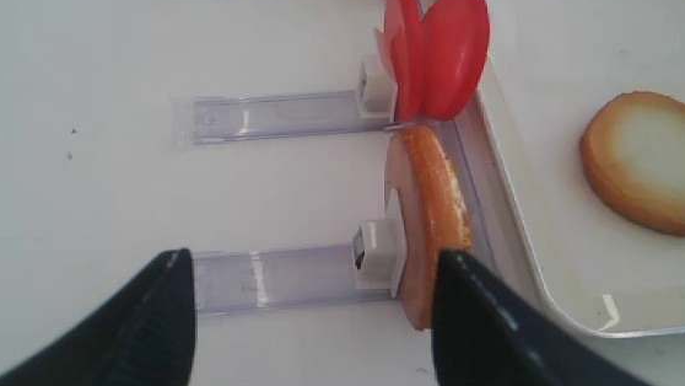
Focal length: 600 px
With respect to the gripper tips, the lateral displacement of the golden-brown bun slice located at (642, 141) is 8in to the right.
Along the tool axis, the golden-brown bun slice located at (642, 141) sits beyond the tool tip by 9in.
